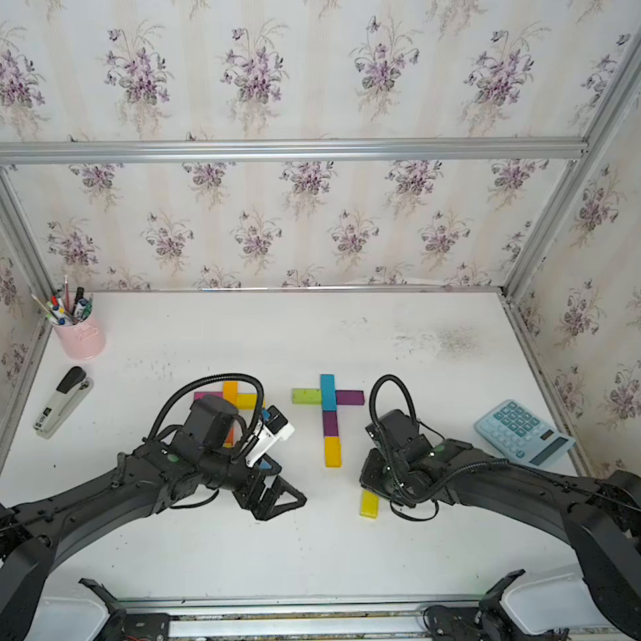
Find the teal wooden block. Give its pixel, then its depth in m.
(327, 382), 1.057 m
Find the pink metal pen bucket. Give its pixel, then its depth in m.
(86, 339), 1.047 m
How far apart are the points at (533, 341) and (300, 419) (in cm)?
63.8
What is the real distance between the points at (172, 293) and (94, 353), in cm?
26.0
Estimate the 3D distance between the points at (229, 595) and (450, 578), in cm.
37.1
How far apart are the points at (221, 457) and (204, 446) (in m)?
0.059
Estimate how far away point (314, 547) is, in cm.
84.3
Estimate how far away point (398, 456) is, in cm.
70.6
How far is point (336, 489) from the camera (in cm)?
91.1
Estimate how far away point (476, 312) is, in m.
1.225
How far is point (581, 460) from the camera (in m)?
0.996
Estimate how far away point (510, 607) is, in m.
0.635
